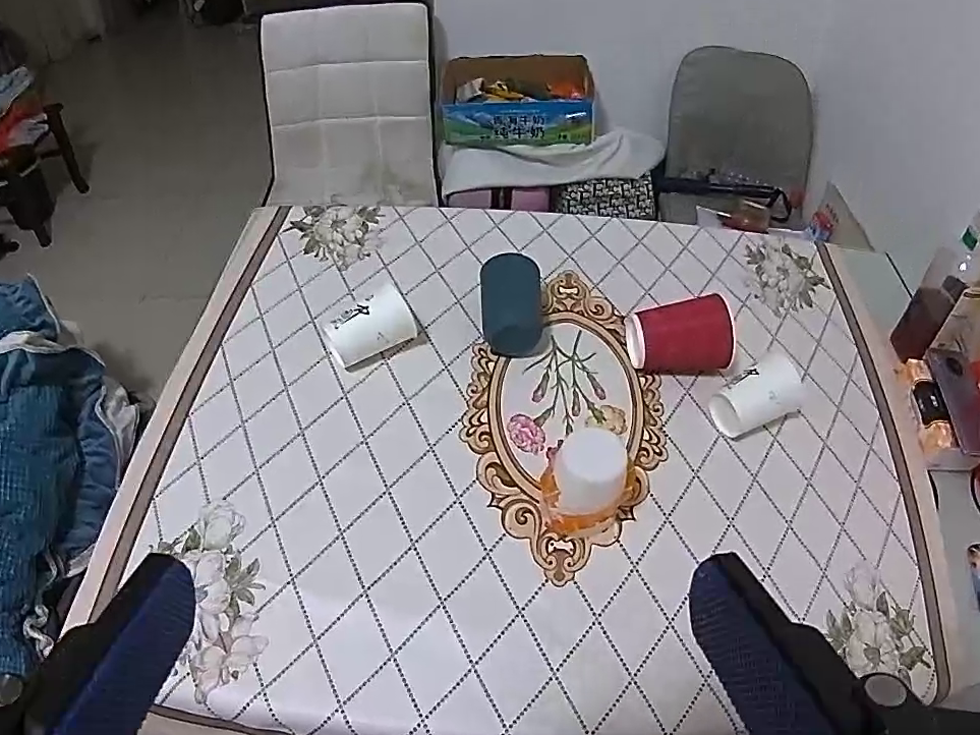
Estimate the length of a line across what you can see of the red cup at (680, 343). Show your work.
Physical span ≈ 8.1 cm
Edges: (675, 302), (684, 372)
Span in pixels = √((684 − 675)² + (372 − 302)²) = 71 px
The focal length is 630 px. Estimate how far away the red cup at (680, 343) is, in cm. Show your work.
Distance from the camera = focal length × physical span / span in pixels = 630 × 8.1 / 71 = 71.9 cm
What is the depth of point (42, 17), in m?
3.46
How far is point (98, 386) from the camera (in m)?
1.13
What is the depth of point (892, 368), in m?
0.70
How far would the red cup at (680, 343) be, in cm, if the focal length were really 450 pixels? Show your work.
Distance from the camera = focal length × physical span / span in pixels = 450 × 8.1 / 71 = 51.3 cm
